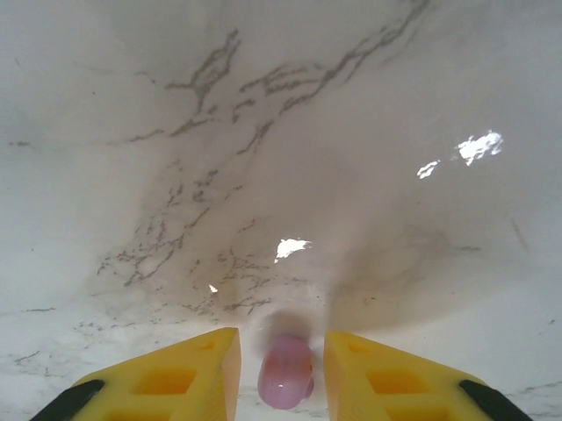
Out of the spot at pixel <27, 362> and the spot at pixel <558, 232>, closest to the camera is the spot at pixel <558, 232>.
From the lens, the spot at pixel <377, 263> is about 9 centimeters away.
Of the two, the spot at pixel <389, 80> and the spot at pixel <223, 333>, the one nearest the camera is the spot at pixel <389, 80>.
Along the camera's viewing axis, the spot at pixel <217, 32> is 6 centimeters out.
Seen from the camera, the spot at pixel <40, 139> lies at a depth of 8 centimeters.
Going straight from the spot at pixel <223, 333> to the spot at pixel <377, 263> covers 4 centimeters.
